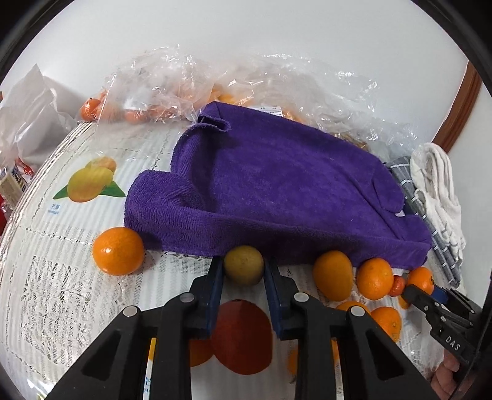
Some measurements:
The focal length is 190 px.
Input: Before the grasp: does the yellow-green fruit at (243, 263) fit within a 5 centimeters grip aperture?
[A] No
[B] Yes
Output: B
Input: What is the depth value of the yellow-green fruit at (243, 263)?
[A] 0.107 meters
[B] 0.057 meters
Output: A
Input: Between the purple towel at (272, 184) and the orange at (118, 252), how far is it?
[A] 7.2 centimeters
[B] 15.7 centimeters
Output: B
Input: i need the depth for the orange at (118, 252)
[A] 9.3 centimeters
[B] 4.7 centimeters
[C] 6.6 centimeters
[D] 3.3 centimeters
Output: A
